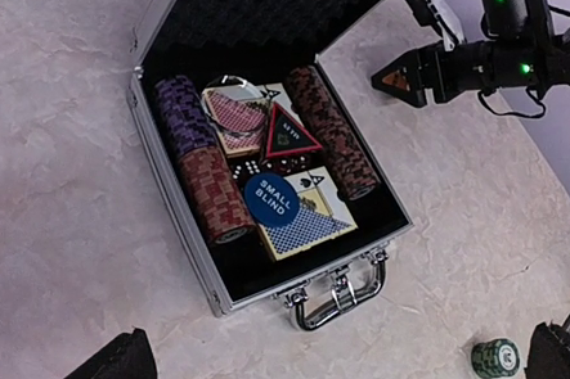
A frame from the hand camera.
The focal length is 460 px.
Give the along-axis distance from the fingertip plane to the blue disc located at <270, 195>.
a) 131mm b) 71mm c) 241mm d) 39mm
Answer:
c
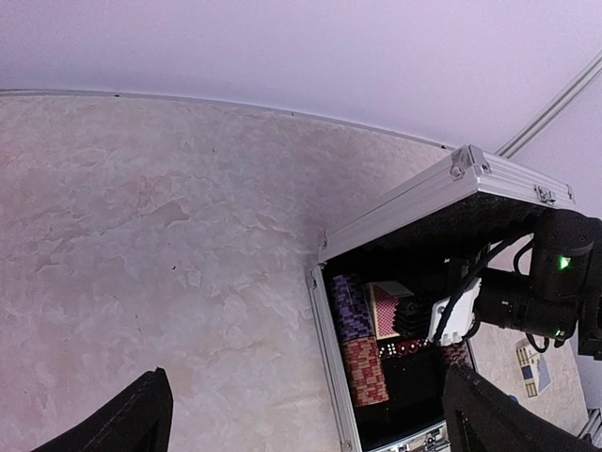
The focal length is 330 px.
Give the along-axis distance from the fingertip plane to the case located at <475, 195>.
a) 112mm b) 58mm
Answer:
a
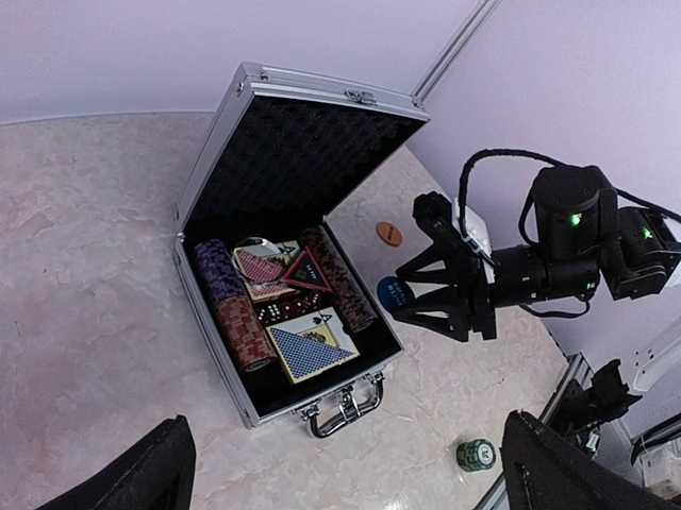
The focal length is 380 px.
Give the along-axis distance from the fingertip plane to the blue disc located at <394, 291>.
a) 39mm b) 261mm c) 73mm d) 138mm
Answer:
b
